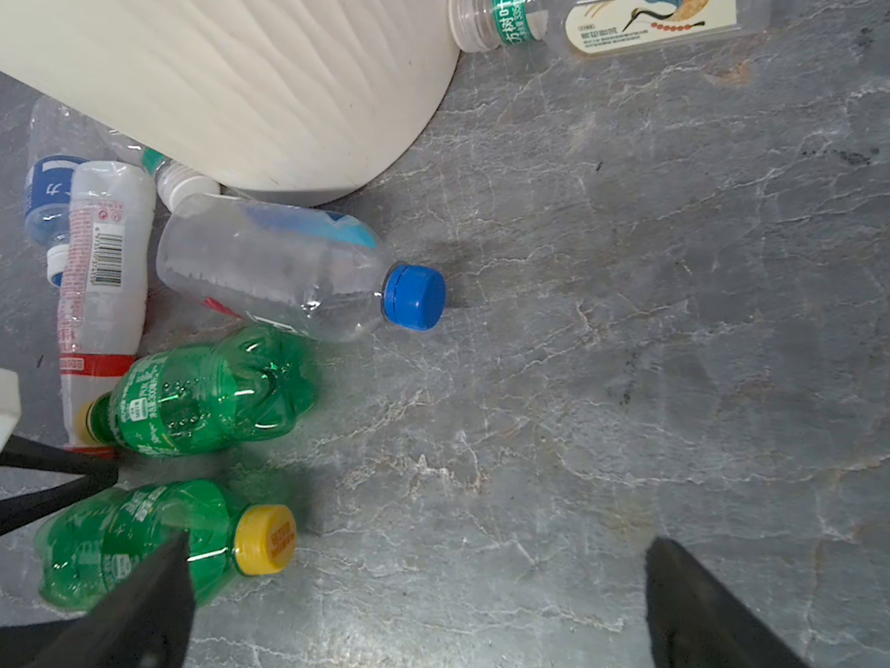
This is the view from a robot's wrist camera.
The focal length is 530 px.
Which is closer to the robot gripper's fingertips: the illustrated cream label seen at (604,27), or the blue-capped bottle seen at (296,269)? blue-capped bottle
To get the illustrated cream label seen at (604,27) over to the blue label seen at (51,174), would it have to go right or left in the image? left
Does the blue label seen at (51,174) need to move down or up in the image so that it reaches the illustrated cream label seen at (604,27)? up
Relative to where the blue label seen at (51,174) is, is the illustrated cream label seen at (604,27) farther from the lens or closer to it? closer
